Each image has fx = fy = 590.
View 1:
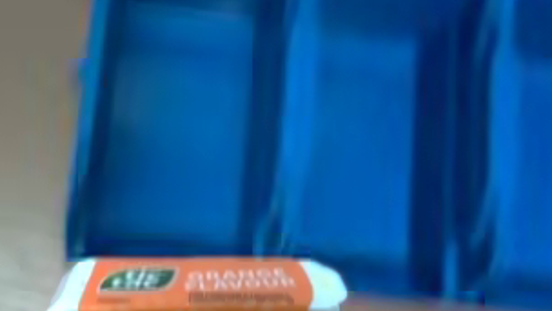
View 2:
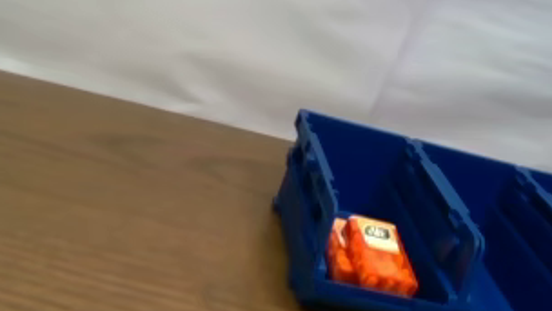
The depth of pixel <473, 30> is 23.3 in.
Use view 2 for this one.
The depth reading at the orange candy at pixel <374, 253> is 15.6 in.
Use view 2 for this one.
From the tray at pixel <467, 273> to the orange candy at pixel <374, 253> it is 2.3 in.
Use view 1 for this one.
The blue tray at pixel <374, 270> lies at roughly 13.3 in from the camera.
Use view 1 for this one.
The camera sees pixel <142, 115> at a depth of 13.1 in.
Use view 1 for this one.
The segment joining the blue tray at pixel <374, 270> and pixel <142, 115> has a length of 6.2 in.
